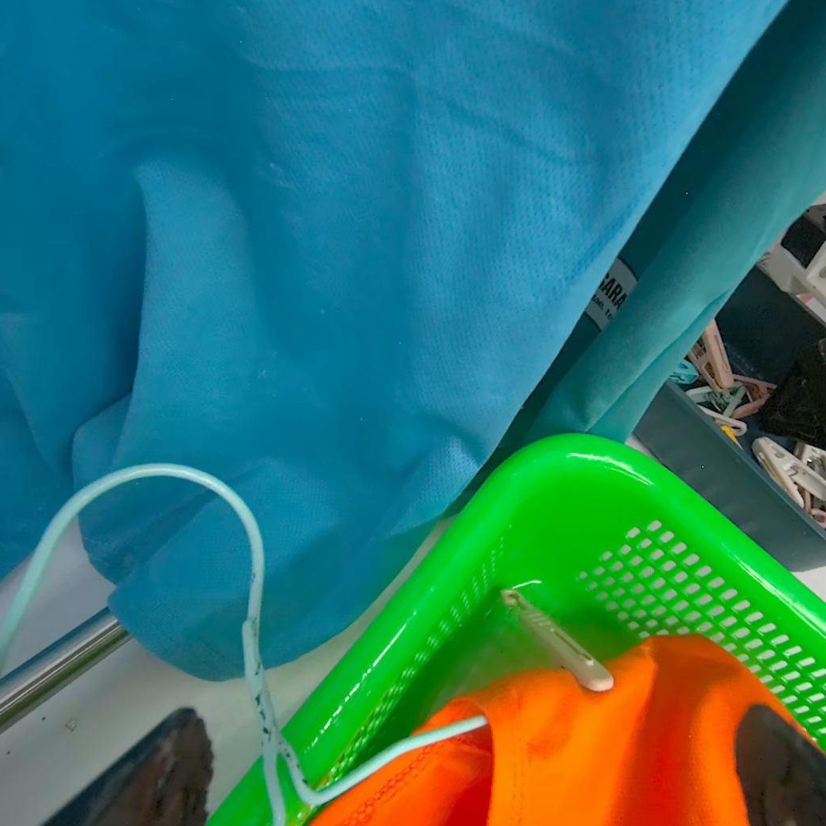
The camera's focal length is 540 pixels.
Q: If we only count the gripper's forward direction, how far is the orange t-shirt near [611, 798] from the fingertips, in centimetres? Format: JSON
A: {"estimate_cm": 7.1}
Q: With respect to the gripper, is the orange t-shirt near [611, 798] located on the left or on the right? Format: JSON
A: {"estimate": "right"}
